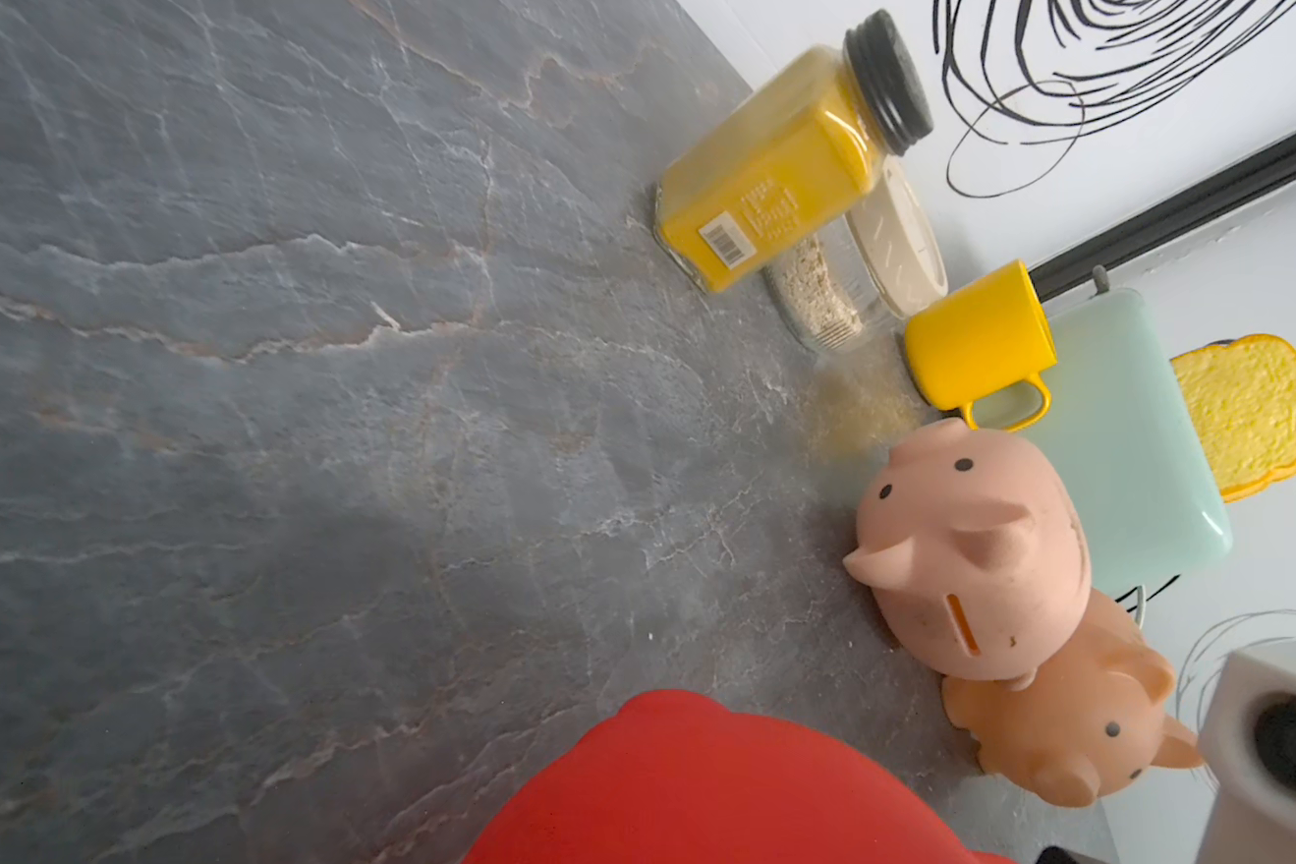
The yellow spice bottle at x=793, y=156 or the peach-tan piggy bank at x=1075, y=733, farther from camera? peach-tan piggy bank
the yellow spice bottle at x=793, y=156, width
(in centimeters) 5.4
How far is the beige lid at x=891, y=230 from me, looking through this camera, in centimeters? 31.3
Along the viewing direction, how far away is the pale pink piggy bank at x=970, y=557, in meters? 0.279
